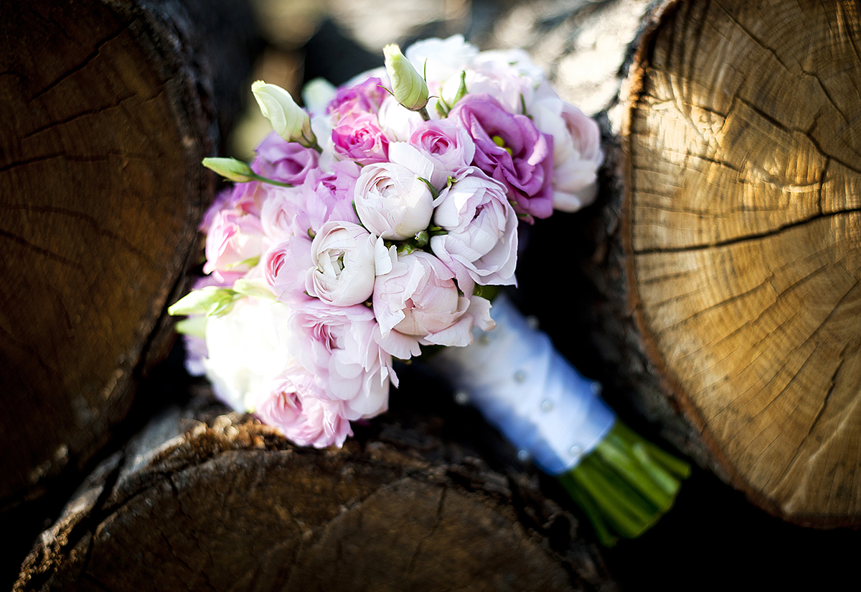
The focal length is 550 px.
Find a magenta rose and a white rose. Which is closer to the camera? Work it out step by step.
Magenta rose: pixel (511, 152), depth: about 29.0 cm
White rose: pixel (476, 231), depth: about 25.0 cm
Depths: 25.0 < 29.0
Answer: white rose
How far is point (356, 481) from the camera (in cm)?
31.3
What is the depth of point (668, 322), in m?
0.31
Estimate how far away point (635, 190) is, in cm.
30.6
